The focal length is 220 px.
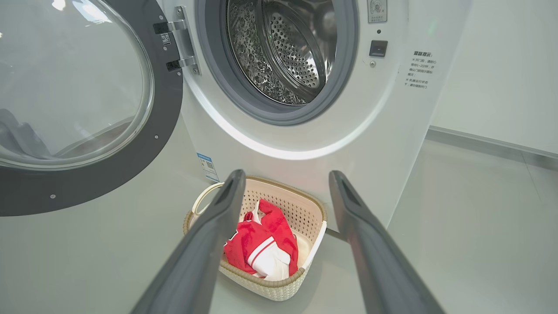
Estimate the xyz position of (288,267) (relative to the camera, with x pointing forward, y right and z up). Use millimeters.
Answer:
(407, 24, -210)

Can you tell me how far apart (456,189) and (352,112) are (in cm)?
53.2

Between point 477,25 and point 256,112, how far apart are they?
67.8 centimetres

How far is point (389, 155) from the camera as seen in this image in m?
0.33

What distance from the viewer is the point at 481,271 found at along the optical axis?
437 mm

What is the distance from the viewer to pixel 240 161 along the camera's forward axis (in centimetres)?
52.7

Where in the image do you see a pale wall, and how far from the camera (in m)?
(501, 65), 0.584 m

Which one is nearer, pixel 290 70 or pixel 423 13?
pixel 423 13

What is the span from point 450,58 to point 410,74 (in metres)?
0.04

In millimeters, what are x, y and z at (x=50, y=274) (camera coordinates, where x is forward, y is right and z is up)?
(490, -541, -283)

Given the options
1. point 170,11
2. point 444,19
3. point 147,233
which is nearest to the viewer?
point 444,19

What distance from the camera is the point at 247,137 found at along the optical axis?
0.49m

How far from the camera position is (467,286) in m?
0.42

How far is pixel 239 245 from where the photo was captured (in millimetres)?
391

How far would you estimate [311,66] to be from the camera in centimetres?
63.1

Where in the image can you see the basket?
[279, 289]

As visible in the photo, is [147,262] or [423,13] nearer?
[423,13]

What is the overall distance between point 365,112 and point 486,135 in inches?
27.60

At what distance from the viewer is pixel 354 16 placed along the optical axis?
0.26m
